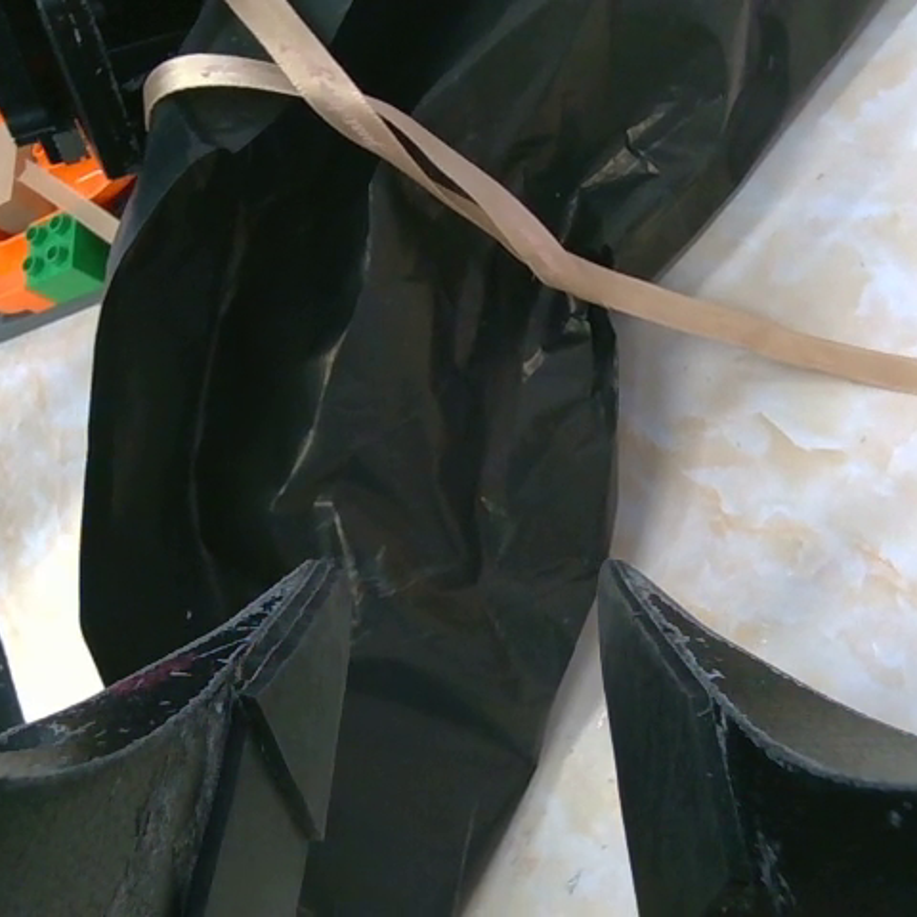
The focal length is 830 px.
Query: With the camera held level facing south, which way from centre lies the green brick located at [63, 266], east or west?
Result: east
Query: Suppose you trimmed away the left half of the picture. Would most of the green brick located at [63, 266] remain?
Result: no
